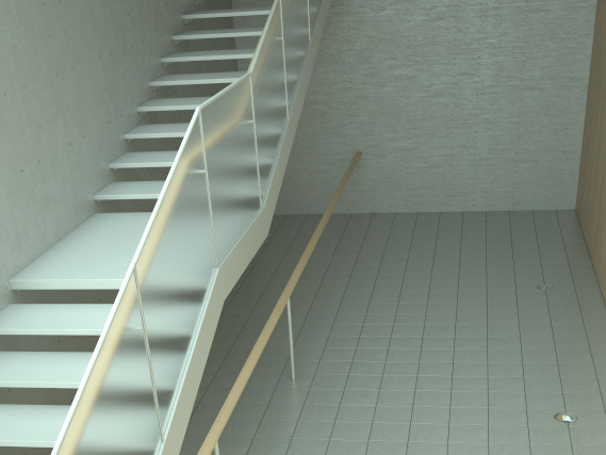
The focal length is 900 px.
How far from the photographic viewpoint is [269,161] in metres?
8.28

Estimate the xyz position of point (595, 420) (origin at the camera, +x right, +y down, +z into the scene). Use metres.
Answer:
(2.43, 1.53, 7.41)

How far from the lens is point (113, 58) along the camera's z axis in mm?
9103

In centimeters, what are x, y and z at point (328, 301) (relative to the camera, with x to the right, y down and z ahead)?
(29, 81, 1056)

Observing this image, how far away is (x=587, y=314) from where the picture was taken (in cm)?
968

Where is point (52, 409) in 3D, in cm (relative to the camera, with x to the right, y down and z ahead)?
(-158, 110, 565)

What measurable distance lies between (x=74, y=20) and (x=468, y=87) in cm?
653

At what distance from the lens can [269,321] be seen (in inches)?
301

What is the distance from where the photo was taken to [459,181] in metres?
13.7

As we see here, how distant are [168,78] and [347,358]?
137 inches

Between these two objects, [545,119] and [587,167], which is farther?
[545,119]

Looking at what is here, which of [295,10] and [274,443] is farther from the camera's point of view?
[295,10]

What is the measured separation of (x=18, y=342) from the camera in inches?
266

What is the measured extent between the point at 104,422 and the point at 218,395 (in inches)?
160

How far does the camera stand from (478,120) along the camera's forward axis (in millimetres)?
13463

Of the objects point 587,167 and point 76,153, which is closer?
point 76,153

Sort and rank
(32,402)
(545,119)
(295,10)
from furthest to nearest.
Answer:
(545,119), (295,10), (32,402)

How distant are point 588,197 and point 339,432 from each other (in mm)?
6041

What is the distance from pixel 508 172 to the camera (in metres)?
13.6

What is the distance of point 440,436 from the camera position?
7.30 meters

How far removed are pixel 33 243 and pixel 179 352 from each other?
217 cm

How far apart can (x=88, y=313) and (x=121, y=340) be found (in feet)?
6.10

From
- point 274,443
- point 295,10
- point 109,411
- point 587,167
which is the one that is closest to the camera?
point 109,411
